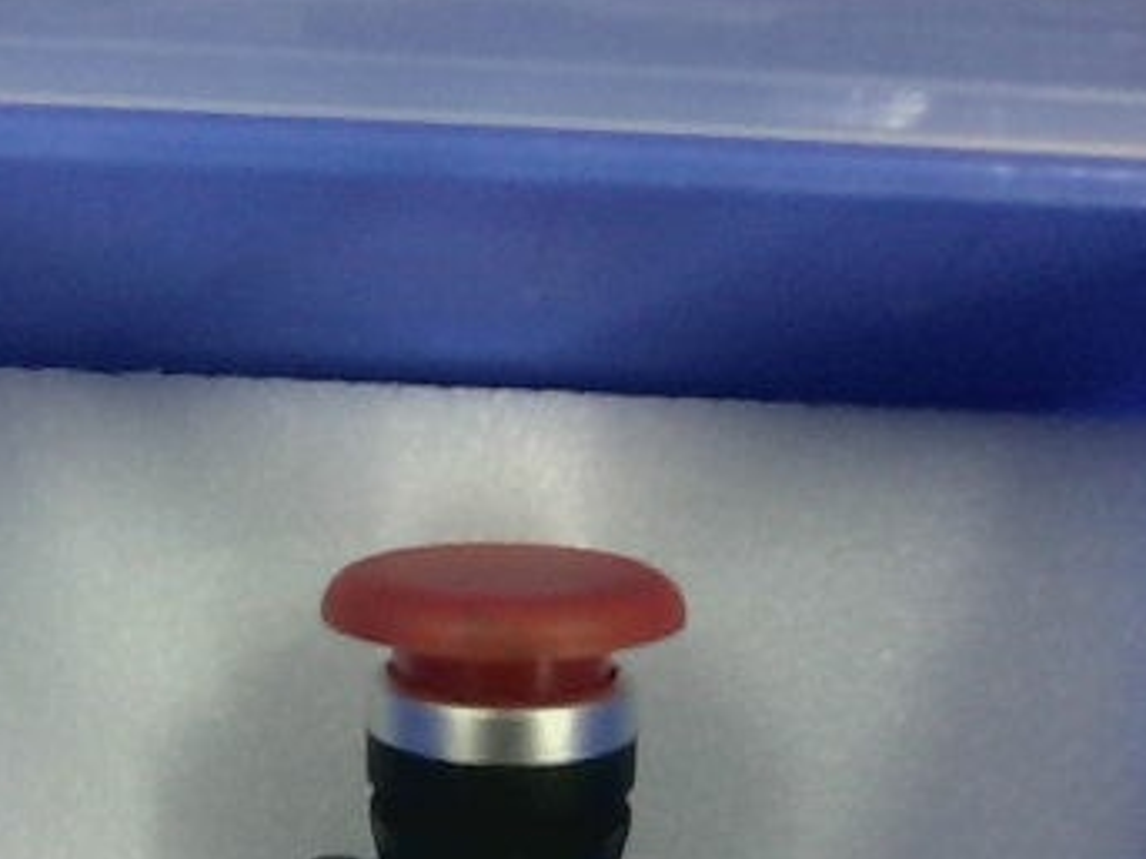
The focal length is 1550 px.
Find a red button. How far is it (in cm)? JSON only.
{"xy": [482, 620], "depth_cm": 15.7}
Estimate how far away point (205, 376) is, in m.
0.187
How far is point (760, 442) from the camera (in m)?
0.191
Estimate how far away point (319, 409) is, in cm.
18.8
